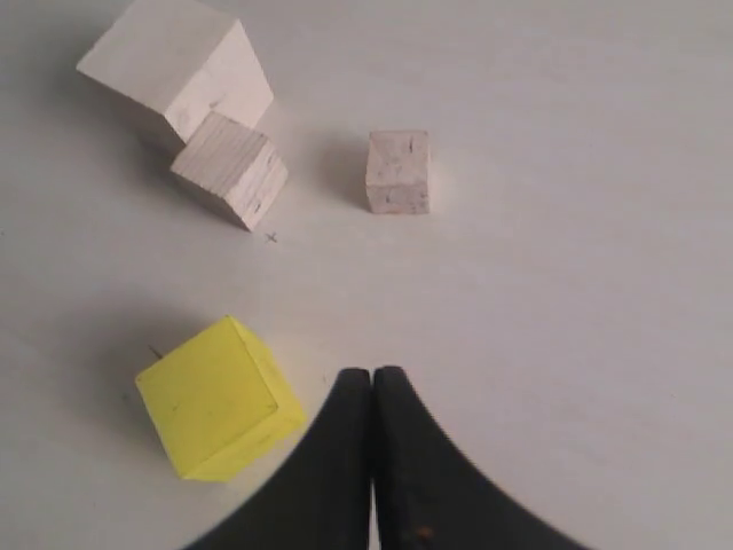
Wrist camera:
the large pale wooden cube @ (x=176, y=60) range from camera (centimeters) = 35.6
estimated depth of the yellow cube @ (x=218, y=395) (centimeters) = 29.6
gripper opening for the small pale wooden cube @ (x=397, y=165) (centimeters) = 3.9
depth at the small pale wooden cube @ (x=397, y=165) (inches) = 13.9
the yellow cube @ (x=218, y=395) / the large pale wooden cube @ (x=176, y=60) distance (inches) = 8.2
